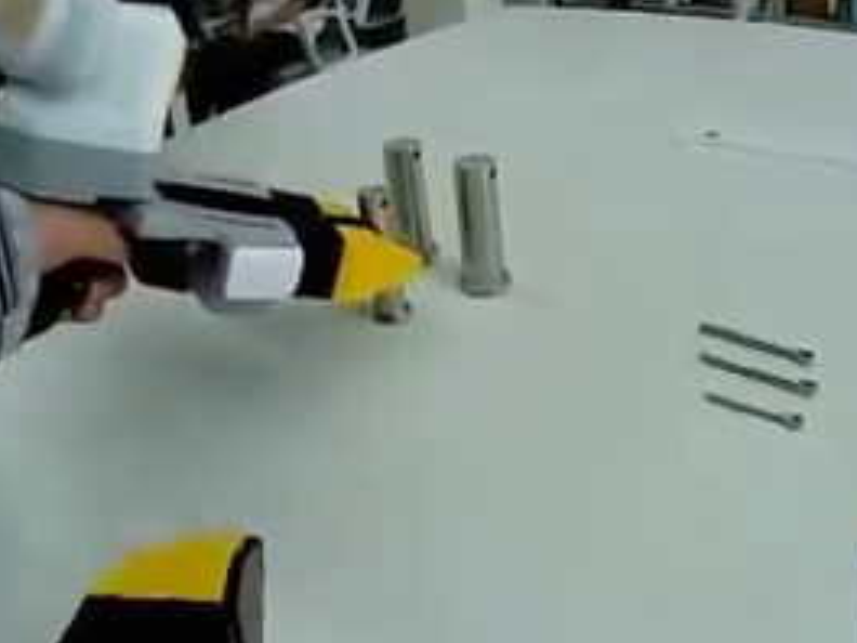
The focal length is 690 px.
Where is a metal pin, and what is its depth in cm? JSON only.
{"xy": [482, 264], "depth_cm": 32.1}
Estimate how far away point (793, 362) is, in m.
0.269
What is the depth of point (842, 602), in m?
0.165
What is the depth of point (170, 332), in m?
0.301
